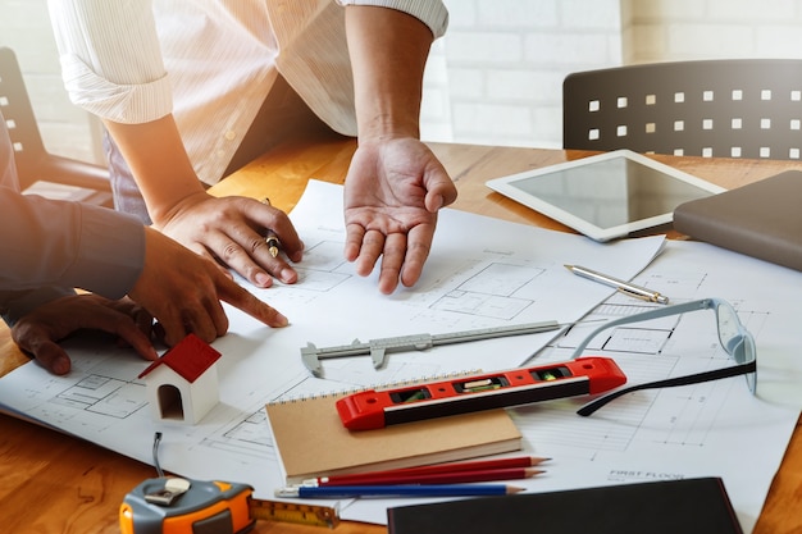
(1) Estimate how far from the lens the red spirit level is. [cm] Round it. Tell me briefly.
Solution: Roughly 118 cm from the viewpoint.
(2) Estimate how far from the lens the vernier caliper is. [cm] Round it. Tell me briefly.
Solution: Roughly 132 cm from the viewpoint.
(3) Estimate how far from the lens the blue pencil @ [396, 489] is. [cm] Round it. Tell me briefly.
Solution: Roughly 111 cm from the viewpoint.
